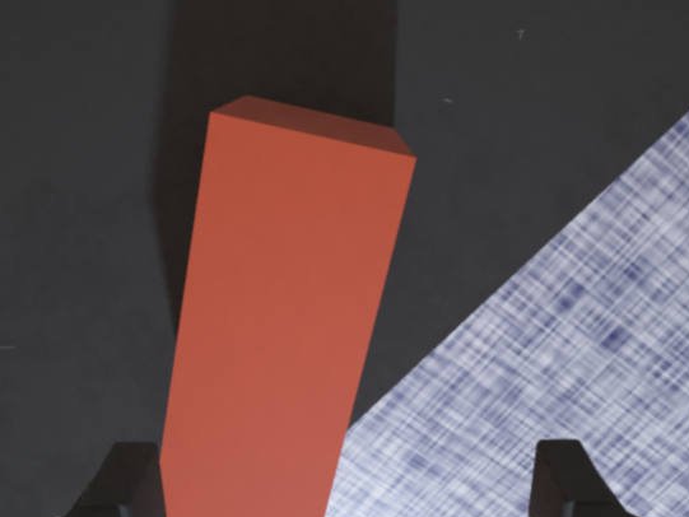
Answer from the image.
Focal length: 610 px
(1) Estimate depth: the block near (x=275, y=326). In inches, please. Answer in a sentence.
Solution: Looking through the camera, the block near (x=275, y=326) is about 5.5 inches away.
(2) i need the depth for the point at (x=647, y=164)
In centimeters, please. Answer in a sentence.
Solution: The distance between the lens and the point at (x=647, y=164) is 18.6 centimeters.
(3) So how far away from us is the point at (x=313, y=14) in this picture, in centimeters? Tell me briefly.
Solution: The point at (x=313, y=14) sits 17.0 centimeters from the camera.
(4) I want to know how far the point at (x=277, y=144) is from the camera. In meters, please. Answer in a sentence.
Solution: The camera is separated from the point at (x=277, y=144) by 0.128 meters.
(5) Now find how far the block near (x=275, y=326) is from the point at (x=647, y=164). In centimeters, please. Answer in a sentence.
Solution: From the point at (x=647, y=164) to the block near (x=275, y=326) it is 12.5 centimeters.
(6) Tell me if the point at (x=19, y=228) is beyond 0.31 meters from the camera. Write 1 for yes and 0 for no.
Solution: 0
